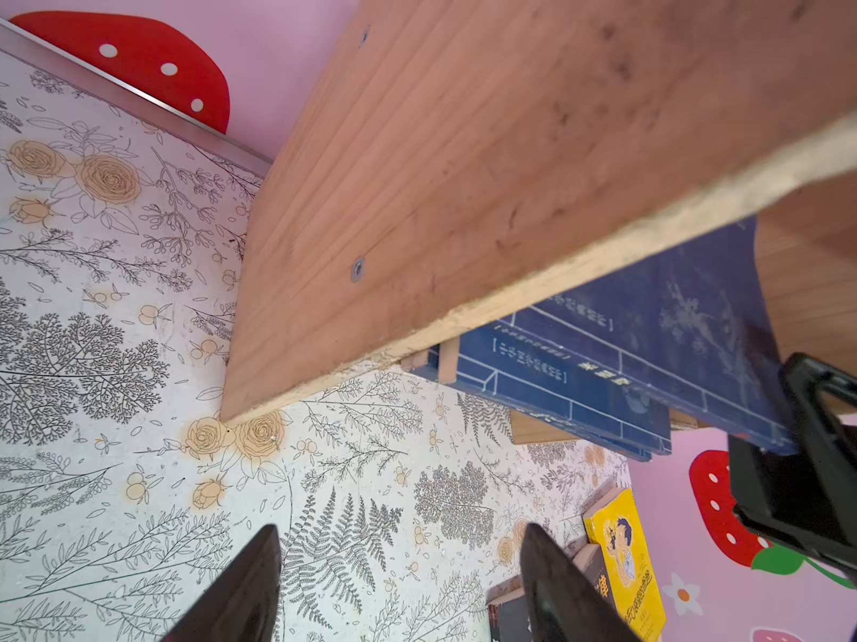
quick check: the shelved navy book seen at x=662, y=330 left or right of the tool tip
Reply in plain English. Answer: The answer is right.
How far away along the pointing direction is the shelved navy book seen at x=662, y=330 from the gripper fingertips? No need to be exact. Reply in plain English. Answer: 0.07 m or so.
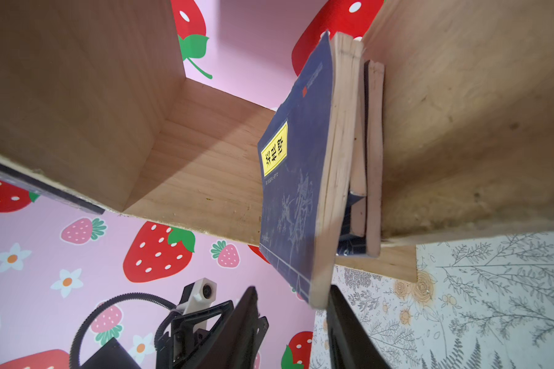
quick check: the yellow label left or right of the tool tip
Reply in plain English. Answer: The answer is left.
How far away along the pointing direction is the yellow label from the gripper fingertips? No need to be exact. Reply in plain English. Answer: 0.13 m or so.
